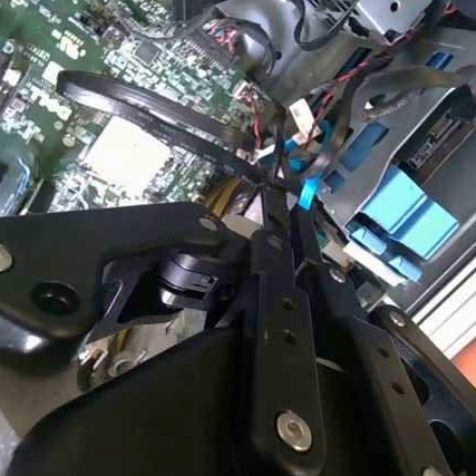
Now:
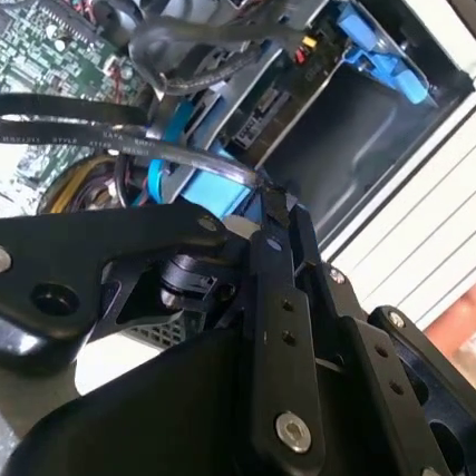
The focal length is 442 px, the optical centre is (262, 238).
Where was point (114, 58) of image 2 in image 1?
[245, 84]
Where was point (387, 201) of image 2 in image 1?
out of view
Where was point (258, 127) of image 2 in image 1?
[430, 151]
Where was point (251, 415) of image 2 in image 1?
on the gripper
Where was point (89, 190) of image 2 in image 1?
[233, 205]
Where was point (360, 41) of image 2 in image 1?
out of view
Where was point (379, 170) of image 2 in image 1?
out of view
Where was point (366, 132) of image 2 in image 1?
out of view
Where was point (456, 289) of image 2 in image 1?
out of view
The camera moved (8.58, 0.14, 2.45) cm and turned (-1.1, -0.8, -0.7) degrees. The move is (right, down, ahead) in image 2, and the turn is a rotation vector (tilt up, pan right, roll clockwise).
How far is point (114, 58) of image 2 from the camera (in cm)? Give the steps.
Same point in image 1: (245, 84)
Lens distortion: small
With the camera's turn undone = (245, 84) rotated by (1.1, 0.8, 0.7) degrees = (253, 74)
Shift in x = 253 - 114 = 139 px
Pixels from centre = 253 - 262 = -9 px
Depth = (focal length * move right - pixels from centre * move ahead) / shift = (442 * 8.58 - (-9) * 2.45) / 139 = (3792.36 - (-22.05)) / 139 = 3814.41 / 139 = 27.4 cm
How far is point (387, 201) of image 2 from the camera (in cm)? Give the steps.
Same point in image 1: out of view, so can't triangulate
Depth by eye ≈ 19.4 cm
